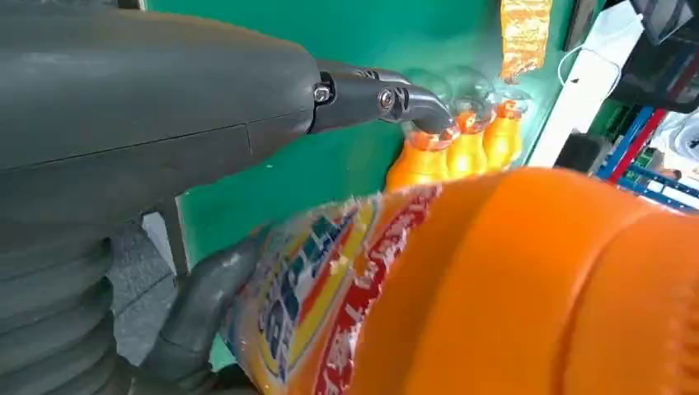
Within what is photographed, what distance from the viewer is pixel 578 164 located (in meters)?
0.982

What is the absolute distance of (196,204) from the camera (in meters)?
0.261

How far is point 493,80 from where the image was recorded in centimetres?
49.6

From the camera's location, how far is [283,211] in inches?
13.04

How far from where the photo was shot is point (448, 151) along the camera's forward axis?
42.7 cm

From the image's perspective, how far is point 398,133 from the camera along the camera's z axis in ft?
1.324
